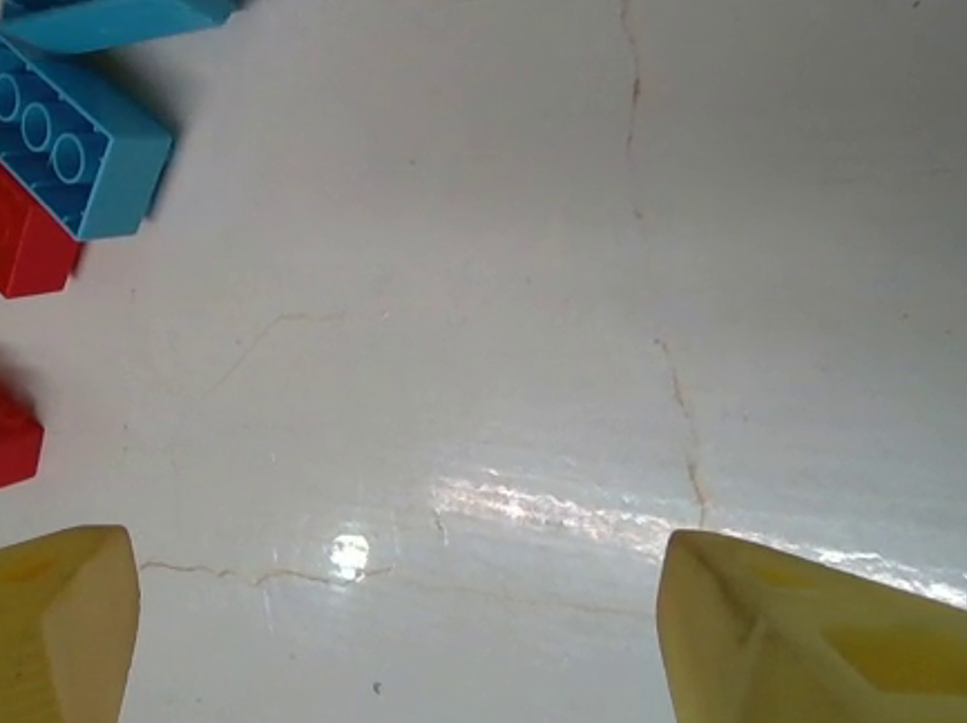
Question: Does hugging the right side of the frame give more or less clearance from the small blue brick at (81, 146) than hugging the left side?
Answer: more

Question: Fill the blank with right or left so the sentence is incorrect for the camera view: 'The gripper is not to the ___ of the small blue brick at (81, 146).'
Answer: right

